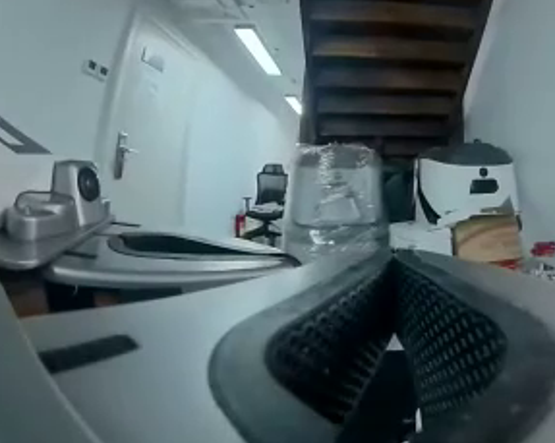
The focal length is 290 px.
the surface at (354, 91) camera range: 7.2 feet
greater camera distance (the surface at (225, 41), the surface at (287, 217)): the surface at (225, 41)
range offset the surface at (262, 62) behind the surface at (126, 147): 2.9 feet
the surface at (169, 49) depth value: 8.1 feet
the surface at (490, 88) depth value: 4.9 feet
